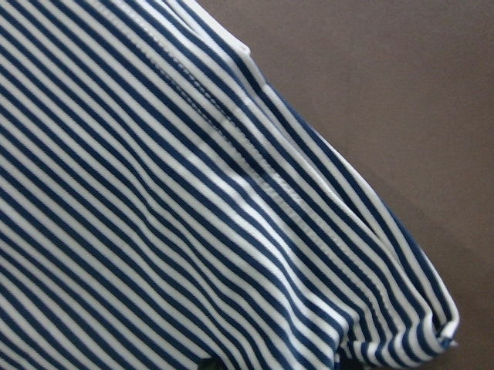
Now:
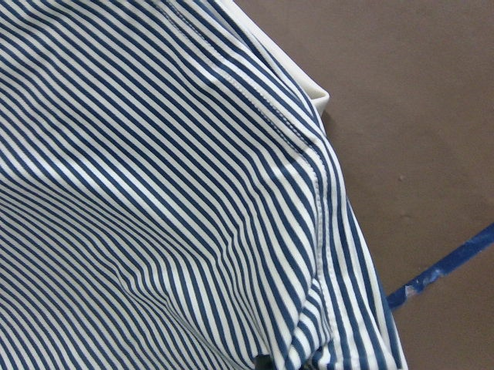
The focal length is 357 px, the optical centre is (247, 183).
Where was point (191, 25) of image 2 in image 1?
[217, 103]
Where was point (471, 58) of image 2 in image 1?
out of view
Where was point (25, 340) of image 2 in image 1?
out of view
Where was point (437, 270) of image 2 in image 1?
out of view
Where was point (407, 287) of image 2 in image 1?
out of view
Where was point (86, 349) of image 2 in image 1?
out of view
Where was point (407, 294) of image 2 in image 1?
out of view
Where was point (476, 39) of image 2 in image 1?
out of view
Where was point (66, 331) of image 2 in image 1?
out of view
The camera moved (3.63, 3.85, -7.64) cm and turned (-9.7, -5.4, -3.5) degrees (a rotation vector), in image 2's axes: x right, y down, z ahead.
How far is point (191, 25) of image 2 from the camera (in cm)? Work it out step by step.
Match in image 1: (217, 103)
Lens distortion: small
Corrected for the turn = (217, 103) rotated by (9.7, 5.4, 3.5) degrees = (257, 36)
Shift in x = 257 - 191 = 66 px
Pixels from centre = 257 - 247 = 10 px
Depth = (focal length · move right - pixels from centre · move ahead) / shift = (357 · 3.63 - 10 · (-7.64)) / 66 = (1295.91 - (-76.4)) / 66 = 1372.31 / 66 = 20.8 cm
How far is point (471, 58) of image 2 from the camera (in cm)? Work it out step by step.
Match in image 1: out of view, so can't triangulate
Depth ≈ 20.6 cm
